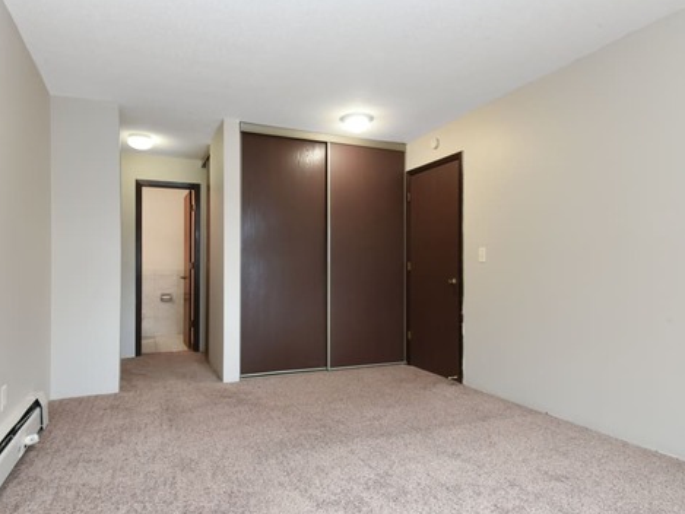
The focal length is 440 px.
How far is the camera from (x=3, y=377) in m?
2.19

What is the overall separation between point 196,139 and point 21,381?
9.79 feet

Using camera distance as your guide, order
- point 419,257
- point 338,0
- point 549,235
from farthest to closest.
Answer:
point 419,257, point 549,235, point 338,0

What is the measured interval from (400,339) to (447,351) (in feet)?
2.34

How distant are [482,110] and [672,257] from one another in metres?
1.95

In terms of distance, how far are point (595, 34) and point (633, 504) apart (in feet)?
8.30

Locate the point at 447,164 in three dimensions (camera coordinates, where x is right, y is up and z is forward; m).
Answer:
(1.01, 0.89, 4.30)

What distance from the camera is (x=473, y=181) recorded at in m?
3.96

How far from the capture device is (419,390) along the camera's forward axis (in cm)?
381

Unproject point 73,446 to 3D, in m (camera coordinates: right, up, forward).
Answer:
(-1.55, -1.09, 2.46)

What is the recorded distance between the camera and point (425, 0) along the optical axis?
2312 mm

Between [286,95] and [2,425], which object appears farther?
[286,95]

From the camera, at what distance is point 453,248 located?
4186 mm

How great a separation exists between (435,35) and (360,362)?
3.17 m

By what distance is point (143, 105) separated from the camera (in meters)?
3.69

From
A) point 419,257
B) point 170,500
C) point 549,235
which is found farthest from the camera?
point 419,257

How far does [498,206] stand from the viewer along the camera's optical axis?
3691 mm

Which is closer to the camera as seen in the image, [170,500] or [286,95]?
[170,500]

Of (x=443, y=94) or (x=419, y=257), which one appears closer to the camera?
(x=443, y=94)

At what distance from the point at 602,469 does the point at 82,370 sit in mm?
3632

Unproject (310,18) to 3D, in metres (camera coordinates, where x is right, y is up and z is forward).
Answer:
(-0.18, 1.32, 2.45)

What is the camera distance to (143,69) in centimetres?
300

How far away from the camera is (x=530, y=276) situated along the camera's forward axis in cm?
339
